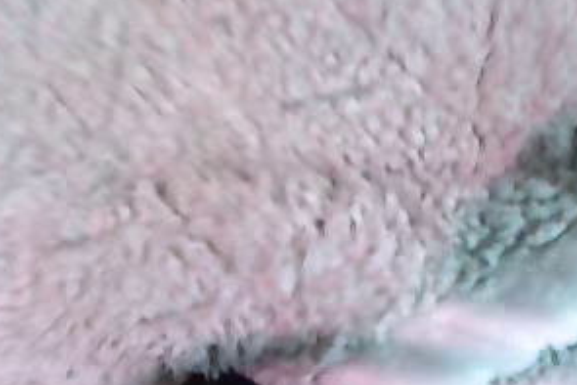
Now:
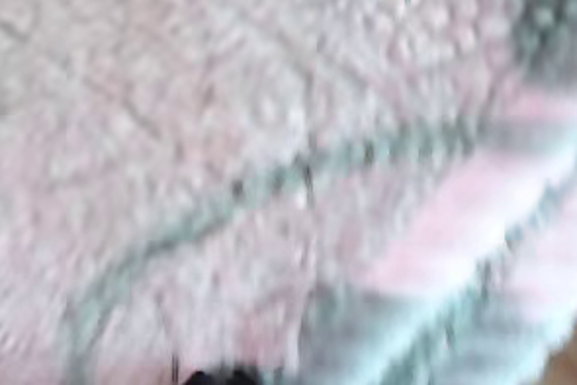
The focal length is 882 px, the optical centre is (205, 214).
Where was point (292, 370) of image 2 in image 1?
out of view
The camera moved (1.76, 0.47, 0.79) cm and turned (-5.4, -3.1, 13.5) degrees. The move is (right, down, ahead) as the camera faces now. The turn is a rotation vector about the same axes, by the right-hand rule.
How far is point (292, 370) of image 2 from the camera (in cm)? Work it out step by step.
Match in image 1: out of view, so can't triangulate
Depth ≈ 13.0 cm
